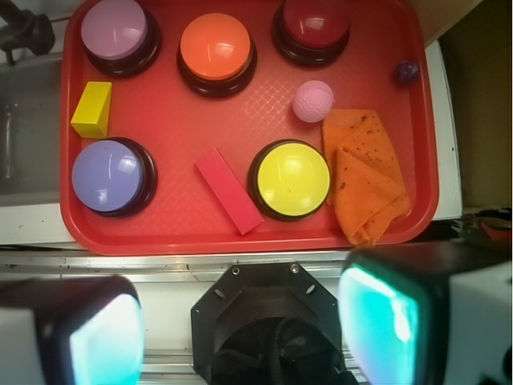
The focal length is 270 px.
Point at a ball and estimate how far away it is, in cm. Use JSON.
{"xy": [313, 99], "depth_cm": 25.4}
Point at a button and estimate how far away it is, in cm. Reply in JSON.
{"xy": [114, 31], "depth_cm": 25.2}
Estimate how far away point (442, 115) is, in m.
0.299
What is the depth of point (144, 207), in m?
0.278
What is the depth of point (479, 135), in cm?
27.3
